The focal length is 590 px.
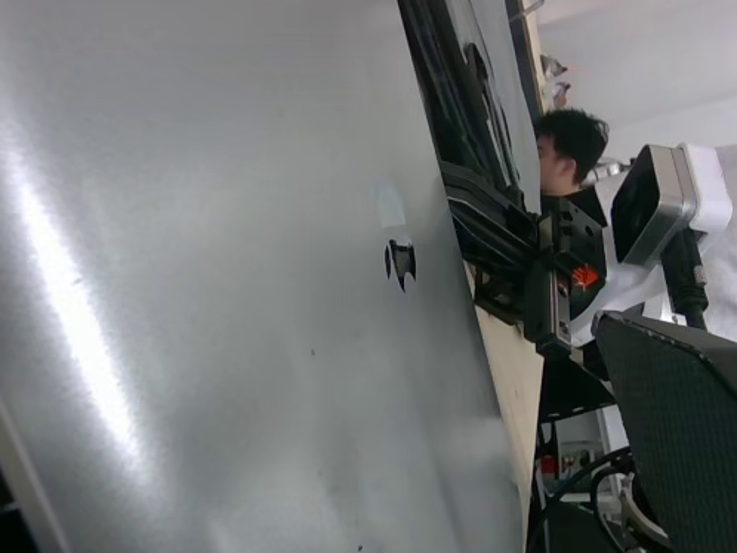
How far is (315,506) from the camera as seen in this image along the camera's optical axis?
8.8 centimetres

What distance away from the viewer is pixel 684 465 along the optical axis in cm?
7.4

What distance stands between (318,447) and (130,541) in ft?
0.103

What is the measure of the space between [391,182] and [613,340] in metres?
0.083

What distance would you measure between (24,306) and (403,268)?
0.342 ft

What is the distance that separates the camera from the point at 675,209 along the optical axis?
22.1 centimetres

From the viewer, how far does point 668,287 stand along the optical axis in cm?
23.2

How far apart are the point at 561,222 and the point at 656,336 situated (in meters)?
0.187

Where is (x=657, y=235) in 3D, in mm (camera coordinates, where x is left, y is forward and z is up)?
(-116, 233, 16)

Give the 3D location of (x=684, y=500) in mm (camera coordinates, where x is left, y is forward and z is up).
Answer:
(-41, 74, -29)

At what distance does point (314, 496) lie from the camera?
0.290 feet

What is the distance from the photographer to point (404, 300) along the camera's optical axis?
15.1 centimetres

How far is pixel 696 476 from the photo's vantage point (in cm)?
7.2

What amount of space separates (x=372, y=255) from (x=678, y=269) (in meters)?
0.150

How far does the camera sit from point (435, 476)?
0.474 feet

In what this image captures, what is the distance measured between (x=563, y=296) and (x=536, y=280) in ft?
0.044

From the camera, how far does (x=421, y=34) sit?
0.260 metres

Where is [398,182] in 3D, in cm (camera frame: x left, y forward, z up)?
(-0.9, 16.8, 2.7)
